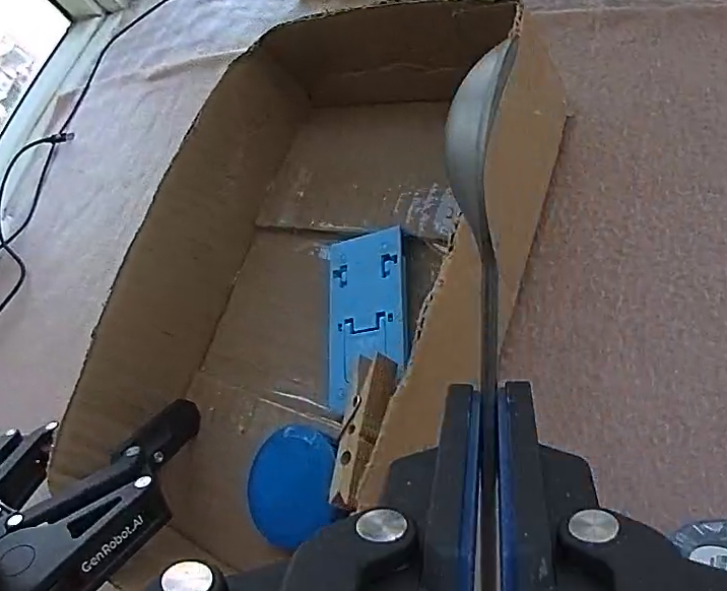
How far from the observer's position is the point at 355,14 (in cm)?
27.4

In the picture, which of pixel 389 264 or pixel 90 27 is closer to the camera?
pixel 389 264

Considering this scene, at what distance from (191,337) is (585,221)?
20.1 cm

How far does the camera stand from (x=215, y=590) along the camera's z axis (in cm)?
7.2

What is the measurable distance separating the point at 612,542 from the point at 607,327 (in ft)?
0.511

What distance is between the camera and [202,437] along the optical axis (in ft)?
0.973

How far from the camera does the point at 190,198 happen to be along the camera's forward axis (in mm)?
309

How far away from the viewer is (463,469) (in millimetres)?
95

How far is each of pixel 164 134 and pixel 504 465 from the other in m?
0.423

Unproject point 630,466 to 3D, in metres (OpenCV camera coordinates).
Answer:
(0.087, 0.060, 0.193)

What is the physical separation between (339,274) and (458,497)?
0.637 ft

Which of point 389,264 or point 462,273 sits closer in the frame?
point 462,273

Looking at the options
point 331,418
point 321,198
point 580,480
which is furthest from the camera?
point 321,198

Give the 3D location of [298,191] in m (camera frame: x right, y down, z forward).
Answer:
(-0.035, -0.054, 0.326)

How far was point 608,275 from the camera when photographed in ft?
0.735

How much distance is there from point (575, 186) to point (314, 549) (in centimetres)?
21.0

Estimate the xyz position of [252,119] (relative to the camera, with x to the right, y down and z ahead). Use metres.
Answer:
(-0.063, -0.094, 0.329)

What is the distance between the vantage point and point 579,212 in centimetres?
24.1

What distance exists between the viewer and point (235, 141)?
1.059 feet

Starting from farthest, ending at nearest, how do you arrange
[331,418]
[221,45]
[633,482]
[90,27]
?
[90,27] > [221,45] > [331,418] > [633,482]

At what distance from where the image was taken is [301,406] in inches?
10.70

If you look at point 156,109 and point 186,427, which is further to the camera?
point 156,109

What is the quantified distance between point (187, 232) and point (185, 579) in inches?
9.98
